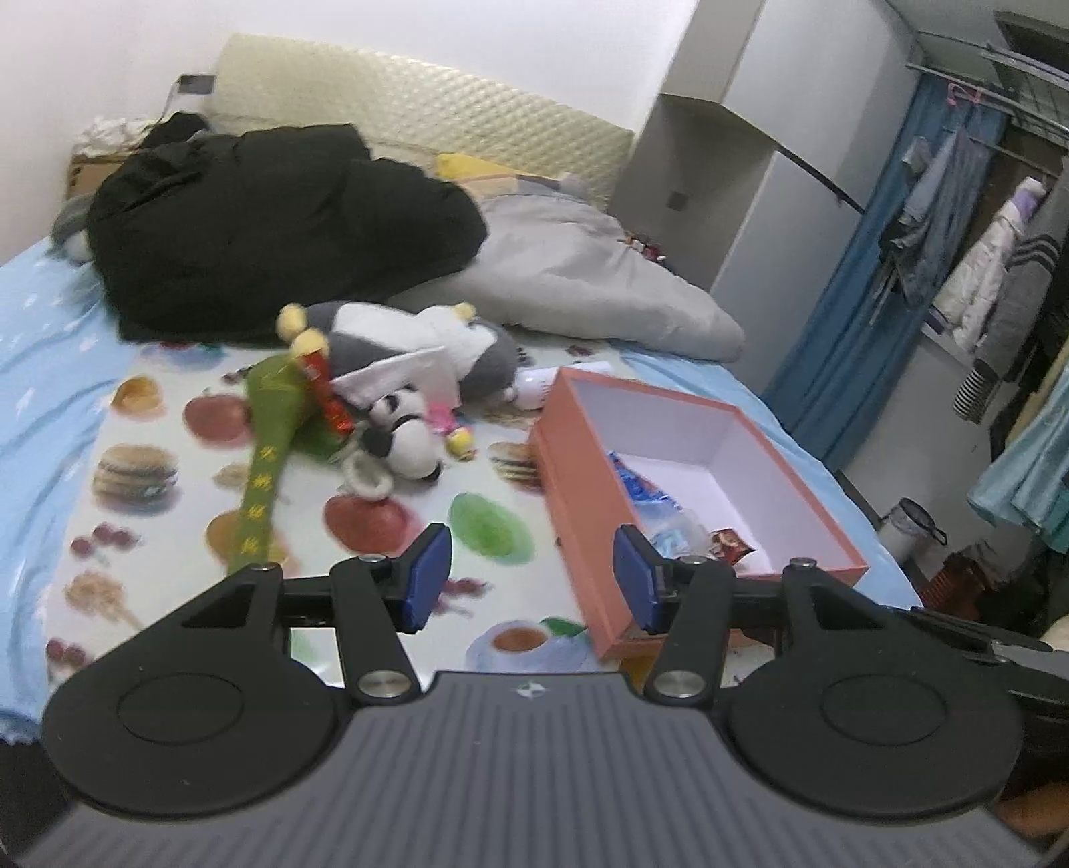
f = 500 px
[request] How much jaw opening does the small panda plush seen at (x=399, y=438) require?
[reply] 7.1cm
[request] What distance separates the orange box seen at (x=699, y=450) from the camera?
[reply] 75.0cm
[request] What distance separates the black coat seen at (x=209, y=233) from the camera?
[reply] 54.9cm
